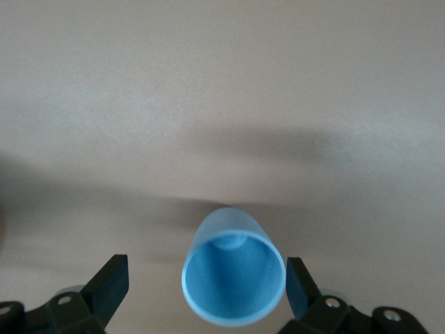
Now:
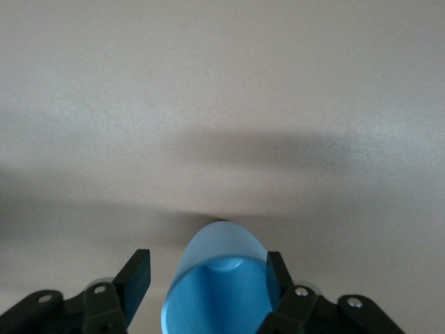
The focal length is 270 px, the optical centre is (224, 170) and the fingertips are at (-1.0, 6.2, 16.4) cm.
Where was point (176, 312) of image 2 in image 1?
[192, 280]
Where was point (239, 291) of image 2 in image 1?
[243, 264]
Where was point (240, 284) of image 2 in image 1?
[244, 258]
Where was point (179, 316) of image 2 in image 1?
[194, 283]
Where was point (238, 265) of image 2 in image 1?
[242, 243]
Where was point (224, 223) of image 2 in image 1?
[229, 208]
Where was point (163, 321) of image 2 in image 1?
[184, 288]
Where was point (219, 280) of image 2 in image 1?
[225, 255]
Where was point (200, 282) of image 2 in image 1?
[209, 257]
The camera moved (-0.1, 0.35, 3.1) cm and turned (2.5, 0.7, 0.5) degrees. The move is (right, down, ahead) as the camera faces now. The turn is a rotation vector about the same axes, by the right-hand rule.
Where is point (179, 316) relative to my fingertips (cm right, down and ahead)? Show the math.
Match in image 1: (194, 283)
Lens distortion: small
Corrected for the turn = (194, 283) rotated by (-2.5, -0.7, -0.5) degrees = (191, 298)
Parallax in y = 298 − 316 = -18 px
Pixels from centre = 298 − 170 = 128 px
Depth = (focal length × move down − pixels from centre × move ahead) ÷ parallax = (270 × 0.35 − 128 × 3.1) ÷ (-18) = (94.5 − 396.8) ÷ (-18) = -302.3 ÷ (-18) = 16.8 cm
Right of the camera ≈ -2.9 cm
Down from the camera ≈ 9.2 cm
From the fingertips = (right, down, depth) − fingertips = (-2.9, 9.2, 16.8) − (-1.0, 6.2, 16.4) = (-1.9, 3.0, 0.4) cm
Would closing now pinch that exact spot? no
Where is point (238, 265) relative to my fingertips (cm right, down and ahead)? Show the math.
Match in image 1: (242, 243)
Lens distortion: small
Corrected for the turn = (242, 243) rotated by (-2.5, -0.7, -0.5) degrees = (240, 256)
Parallax in y = 256 − 265 = -9 px, too small to triangulate
Depth ≈ 24.7 cm
Right of the camera = (x − centre x) × depth ÷ focal length = (238 − 224) × 24.7 ÷ 270 = 1.3 cm
Down from the camera = (y − centre y) × depth ÷ focal length = (265 − 170) × 24.7 ÷ 270 = 8.7 cm
From the fingertips = (right, down, depth) − fingertips = (1.3, 8.7, 24.7) − (-1.0, 6.2, 16.4) = (2.3, 2.5, 8.3) cm
Would closing now pinch that exact spot? no
